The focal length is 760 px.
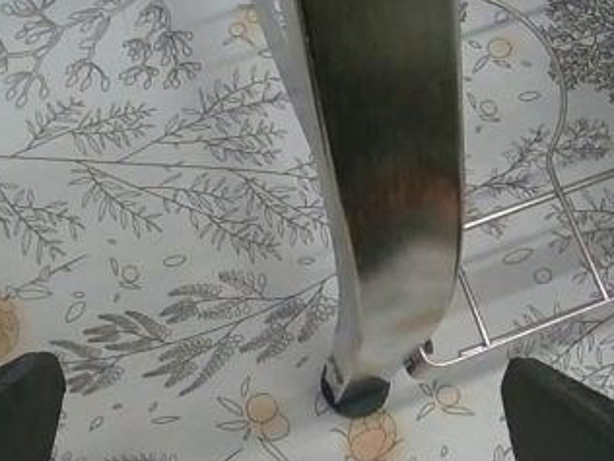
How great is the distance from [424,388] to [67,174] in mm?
152

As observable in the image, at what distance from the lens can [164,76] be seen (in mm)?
296

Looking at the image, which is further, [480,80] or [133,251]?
[480,80]

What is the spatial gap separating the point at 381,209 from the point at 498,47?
0.693 ft

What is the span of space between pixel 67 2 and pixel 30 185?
7.8cm

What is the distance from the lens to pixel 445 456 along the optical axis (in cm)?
25.4

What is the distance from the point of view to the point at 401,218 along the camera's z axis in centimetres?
11.3

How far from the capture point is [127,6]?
0.306m

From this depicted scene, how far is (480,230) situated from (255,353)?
9.2cm

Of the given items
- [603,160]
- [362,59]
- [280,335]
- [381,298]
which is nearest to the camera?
[362,59]

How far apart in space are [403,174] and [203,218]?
0.590 ft

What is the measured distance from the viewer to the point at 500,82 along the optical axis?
296 mm

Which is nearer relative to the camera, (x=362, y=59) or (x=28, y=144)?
(x=362, y=59)

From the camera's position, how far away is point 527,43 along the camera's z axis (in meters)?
0.301

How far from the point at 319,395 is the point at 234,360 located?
0.105 feet

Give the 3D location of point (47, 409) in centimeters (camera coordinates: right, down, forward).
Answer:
(-4.9, 3.4, 14.2)

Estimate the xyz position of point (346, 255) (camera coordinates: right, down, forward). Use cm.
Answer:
(0.6, 0.4, 12.0)

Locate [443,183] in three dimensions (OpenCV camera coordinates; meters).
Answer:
(0.019, -0.007, 0.110)

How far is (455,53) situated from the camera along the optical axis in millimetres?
96

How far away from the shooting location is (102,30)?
303 mm

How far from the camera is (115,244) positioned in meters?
0.276

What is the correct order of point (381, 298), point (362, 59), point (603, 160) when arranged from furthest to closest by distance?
point (603, 160) → point (381, 298) → point (362, 59)
